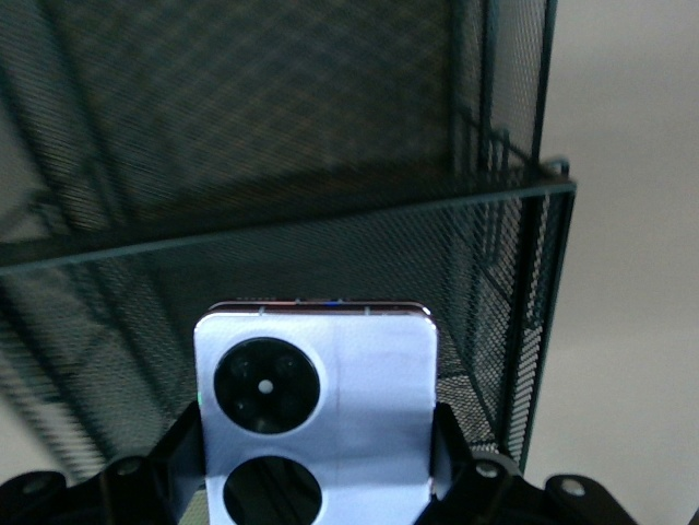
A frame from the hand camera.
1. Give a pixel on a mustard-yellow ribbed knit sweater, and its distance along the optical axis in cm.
This photo doesn't show any mustard-yellow ribbed knit sweater.
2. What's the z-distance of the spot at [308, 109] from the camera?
28.1 cm
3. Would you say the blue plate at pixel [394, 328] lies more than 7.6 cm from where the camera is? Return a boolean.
I don't see the blue plate anywhere in the frame.
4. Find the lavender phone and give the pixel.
[359, 383]
